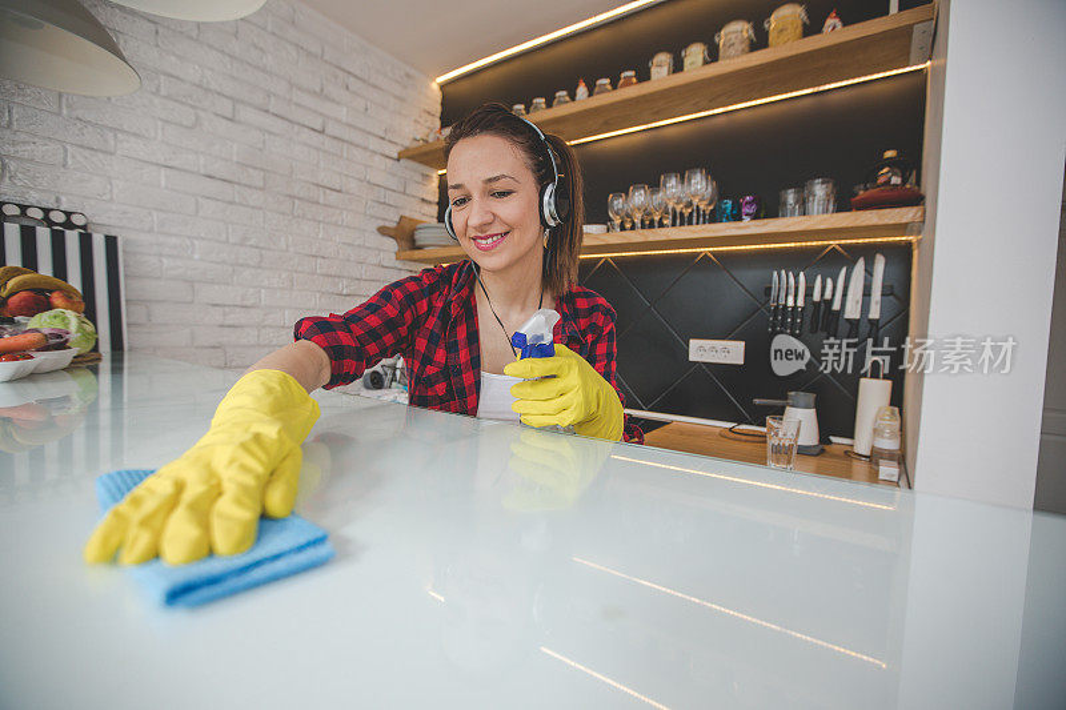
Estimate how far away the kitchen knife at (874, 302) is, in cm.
164.0
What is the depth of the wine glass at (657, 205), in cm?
185.9
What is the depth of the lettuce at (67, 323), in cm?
119.1
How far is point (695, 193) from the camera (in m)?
1.737
